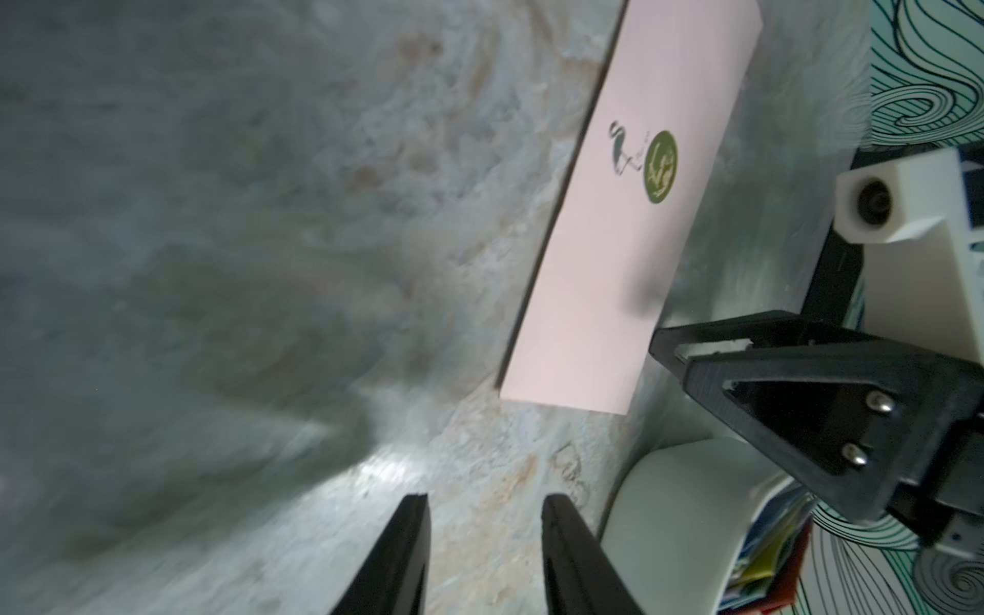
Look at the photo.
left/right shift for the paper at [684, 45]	Right 91mm
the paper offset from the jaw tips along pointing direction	129mm
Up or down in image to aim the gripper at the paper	Up
